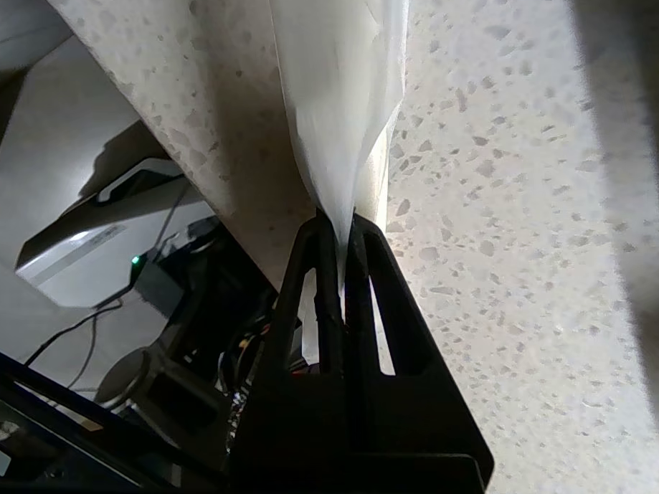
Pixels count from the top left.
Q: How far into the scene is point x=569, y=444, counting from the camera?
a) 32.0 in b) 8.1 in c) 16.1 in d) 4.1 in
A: b)
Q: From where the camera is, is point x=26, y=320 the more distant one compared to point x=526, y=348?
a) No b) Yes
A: b)
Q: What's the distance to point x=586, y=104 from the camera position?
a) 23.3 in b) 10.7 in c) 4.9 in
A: c)
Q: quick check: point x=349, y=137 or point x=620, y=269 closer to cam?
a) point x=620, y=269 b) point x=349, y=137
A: b)
